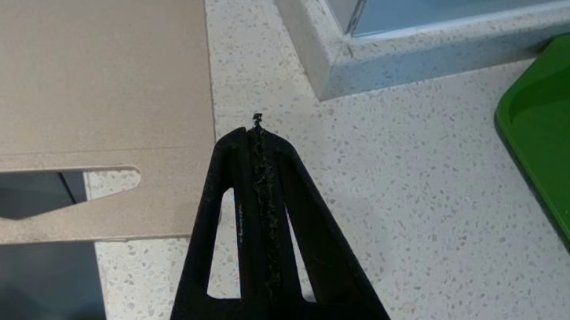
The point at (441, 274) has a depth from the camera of 324 mm.
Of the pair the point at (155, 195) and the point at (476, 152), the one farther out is the point at (476, 152).
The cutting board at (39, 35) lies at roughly 356 mm from the camera.
